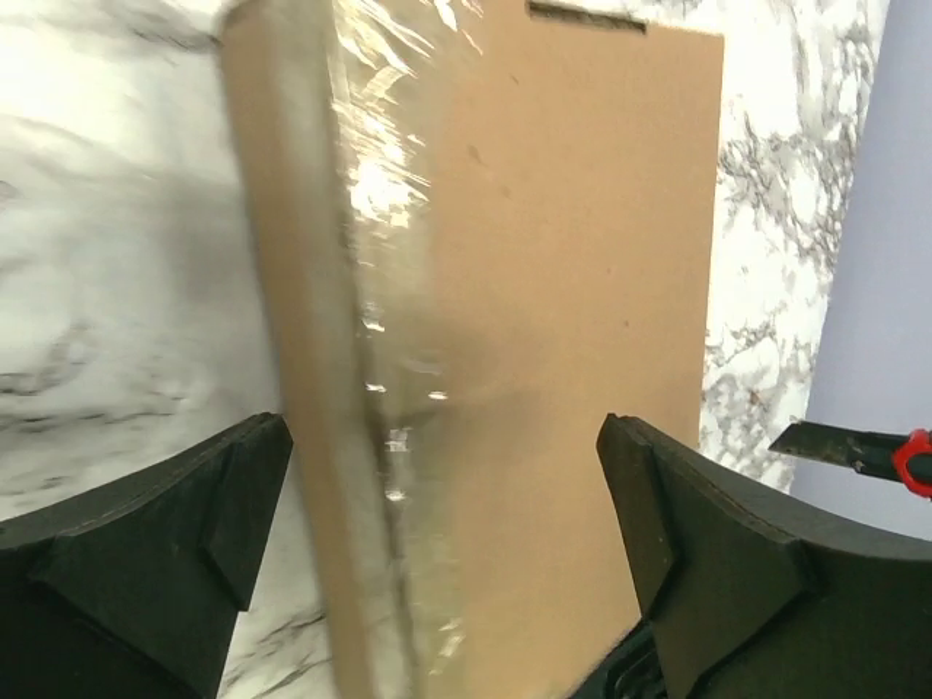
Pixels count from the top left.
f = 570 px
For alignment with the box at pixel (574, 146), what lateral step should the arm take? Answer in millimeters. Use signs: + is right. +39
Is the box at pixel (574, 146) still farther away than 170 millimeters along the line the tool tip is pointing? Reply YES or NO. NO
